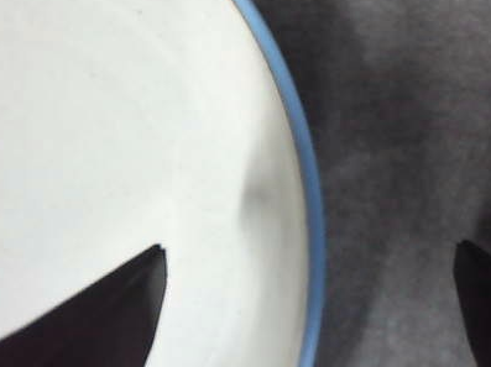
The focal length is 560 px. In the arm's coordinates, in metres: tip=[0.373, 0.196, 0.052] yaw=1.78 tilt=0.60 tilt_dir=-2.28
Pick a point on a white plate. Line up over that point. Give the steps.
White plate: at (64, 80)
Spot straight below the gripper: (314, 261)
Gap right in the image ~ -0.078 m
Gap up in the image ~ 0.045 m
Image right, in the arm's axes = (cos(yaw), sin(yaw)) = (cos(1.78), sin(1.78)) = (-0.208, 0.978)
Image up, in the arm's axes = (-sin(yaw), cos(yaw)) = (-0.978, -0.208)
Move = gap right * image right + gap up * image up = -0.078 * (-0.208, 0.978) + 0.045 * (-0.978, -0.208) = (-0.028, -0.086) m
Target = tip + move = (0.373, 0.196) + (-0.028, -0.086) = (0.345, 0.110) m
Length of the move = sqrt((-0.028)**2 + (-0.086)**2) = 0.090 m
Already lined up (within 0.02 m)? 0.090 >= 0.02, so no
